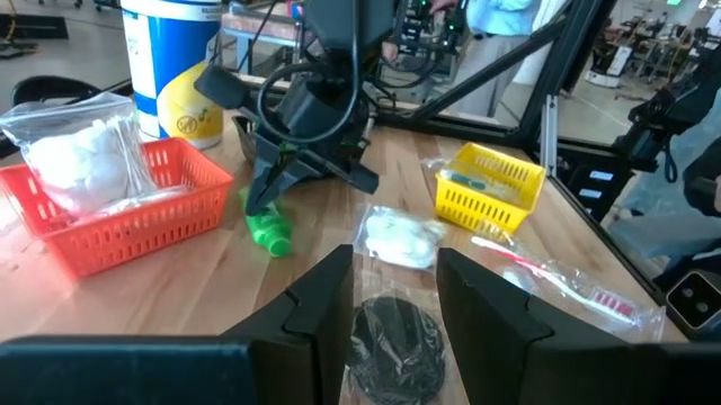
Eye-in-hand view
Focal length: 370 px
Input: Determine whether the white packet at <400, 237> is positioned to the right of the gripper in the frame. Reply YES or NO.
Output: YES
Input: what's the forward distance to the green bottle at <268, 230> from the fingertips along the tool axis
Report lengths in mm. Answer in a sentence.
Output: Depth-wise, along the approach, the green bottle at <268, 230> lies in front of the fingers by 221 millimetres.
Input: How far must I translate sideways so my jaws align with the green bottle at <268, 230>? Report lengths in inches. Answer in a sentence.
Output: The lateral move that lines the hand up with the green bottle at <268, 230> is 4.0 inches to the left.
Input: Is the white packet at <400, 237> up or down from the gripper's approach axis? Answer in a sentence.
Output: In the gripper's frame, the vertical direction toward the white packet at <400, 237> is down.
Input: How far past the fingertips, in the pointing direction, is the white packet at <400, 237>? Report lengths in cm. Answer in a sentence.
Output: The axial distance from the jaws to the white packet at <400, 237> is 24.0 centimetres.
